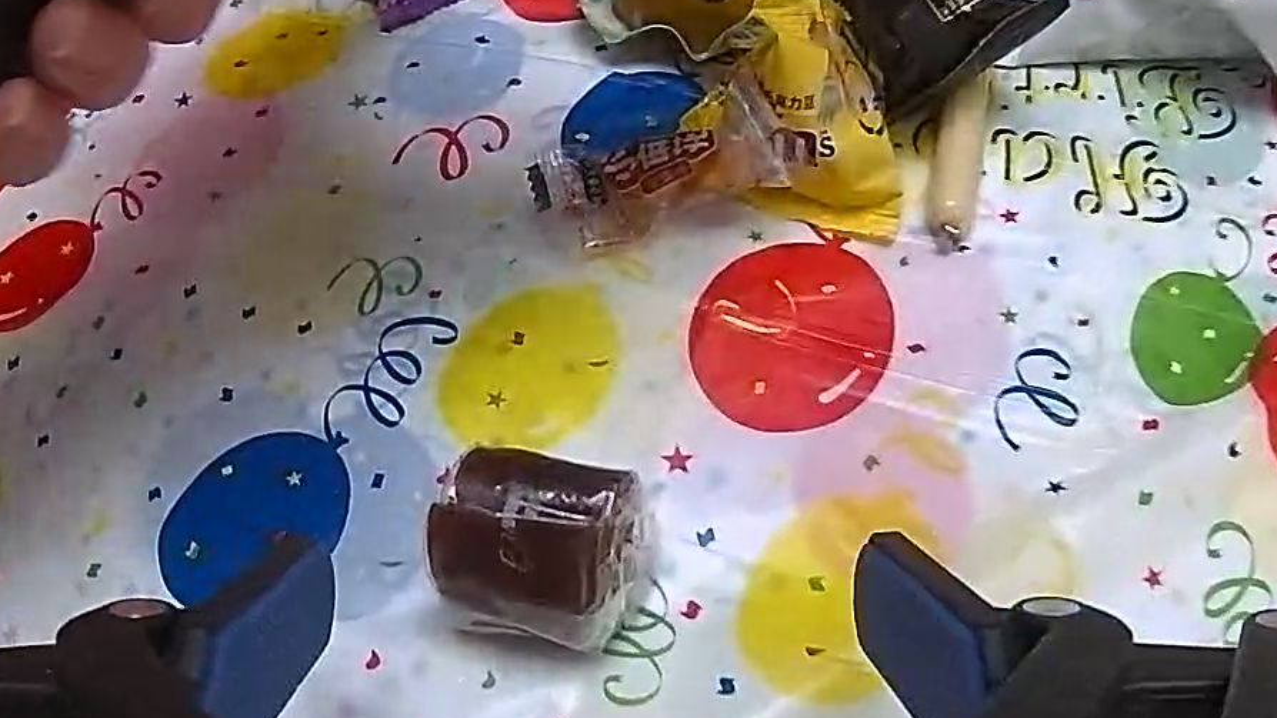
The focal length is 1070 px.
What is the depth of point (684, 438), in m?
0.21
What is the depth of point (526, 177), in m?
0.26
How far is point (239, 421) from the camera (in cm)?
22.5
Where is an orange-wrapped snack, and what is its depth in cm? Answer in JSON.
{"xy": [650, 173], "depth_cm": 24.1}
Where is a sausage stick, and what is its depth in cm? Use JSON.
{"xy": [957, 144], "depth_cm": 24.8}
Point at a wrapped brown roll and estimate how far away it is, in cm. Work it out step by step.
Location: (536, 551)
Edge pixels: (522, 634), (556, 459)
Apparent size = sqrt((556 - 522)^2 + (634 - 459)^2) = 178 px
Real size ≈ 3.1 cm
Depth = focal length * real size / apparent size = 1070 * 3.1 / 178 = 18.6 cm
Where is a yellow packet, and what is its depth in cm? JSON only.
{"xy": [822, 144], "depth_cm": 23.6}
